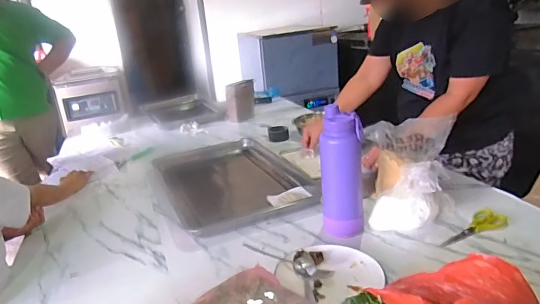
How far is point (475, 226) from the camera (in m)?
0.886
